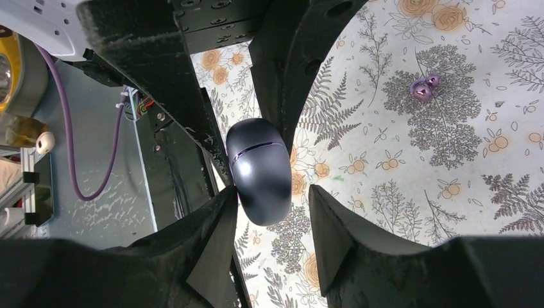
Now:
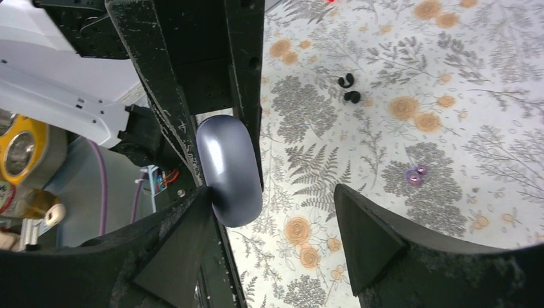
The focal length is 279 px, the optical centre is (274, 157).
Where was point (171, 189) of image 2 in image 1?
[151, 113]
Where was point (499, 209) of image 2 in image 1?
[525, 127]
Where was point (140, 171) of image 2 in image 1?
[121, 95]
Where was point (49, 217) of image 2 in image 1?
[39, 145]
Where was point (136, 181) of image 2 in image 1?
[117, 105]
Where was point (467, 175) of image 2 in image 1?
[491, 85]
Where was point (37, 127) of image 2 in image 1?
[10, 49]
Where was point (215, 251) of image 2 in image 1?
[198, 177]
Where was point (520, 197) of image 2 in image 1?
out of view
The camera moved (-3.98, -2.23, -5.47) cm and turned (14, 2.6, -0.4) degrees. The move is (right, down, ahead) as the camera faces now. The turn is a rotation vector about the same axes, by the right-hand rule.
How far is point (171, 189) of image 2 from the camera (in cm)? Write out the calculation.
Same point in image 1: (151, 113)
Lens distortion: small
Corrected for the turn = (151, 113) rotated by (-14, -2.6, 0.4) degrees = (137, 180)
Parallax in x = 137 − 171 = -34 px
Pixels from centre = 137 − 274 = -137 px
Depth = (focal length × move right − pixels from centre × move ahead) / parallax = (279 × (-3.98) − (-137) × (-5.47)) / (-34) = (-1110.42 − 749.39) / (-34) = -1859.81 / (-34) = 54.7 cm
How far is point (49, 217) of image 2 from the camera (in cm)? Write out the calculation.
Same point in image 1: (39, 145)
Lens distortion: small
Corrected for the turn = (39, 145) rotated by (-14, -2.6, 0.4) degrees = (11, 213)
Parallax in x = 11 − 49 = -38 px
Pixels from centre = 11 − 274 = -263 px
Depth = (focal length × move right − pixels from centre × move ahead) / parallax = (279 × (-3.98) − (-263) × (-5.47)) / (-38) = (-1110.42 − 1438.61) / (-38) = -2549.03 / (-38) = 67.1 cm
